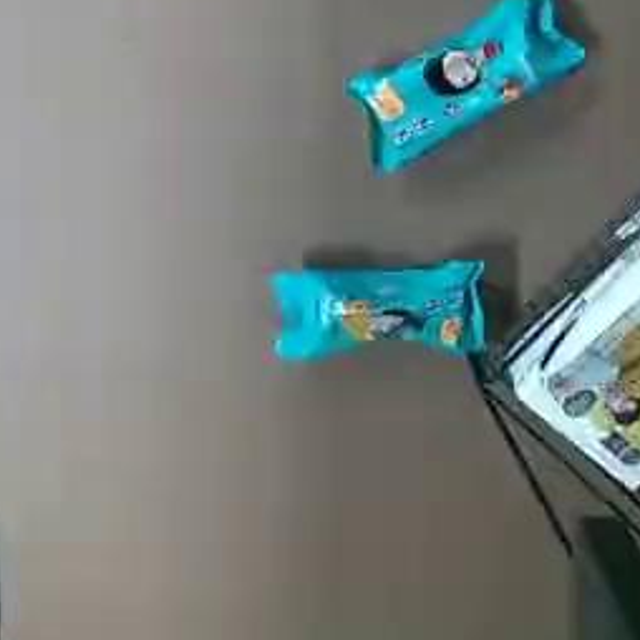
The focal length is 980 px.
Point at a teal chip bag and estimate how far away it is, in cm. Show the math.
Pixel: (333, 311)
Edges: (281, 315), (480, 306)
Size in pixels = sqrt((480 - 281)^2 + (315 - 306)^2) = 199 px
Actual size: about 11.4 cm
Depth = focal length * actual size / size in pixels = 980 * 11.4 / 199 = 56.1 cm
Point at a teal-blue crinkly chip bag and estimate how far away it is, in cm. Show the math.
Pixel: (419, 102)
Edges: (371, 124), (556, 27)
Size in pixels = sqrt((556 - 371)^2 + (124 - 27)^2) = 209 px
Actual size: about 11.4 cm
Depth = focal length * actual size / size in pixels = 980 * 11.4 / 209 = 53.5 cm
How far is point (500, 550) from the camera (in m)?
0.62
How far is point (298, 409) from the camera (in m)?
0.60
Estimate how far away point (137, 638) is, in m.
0.64
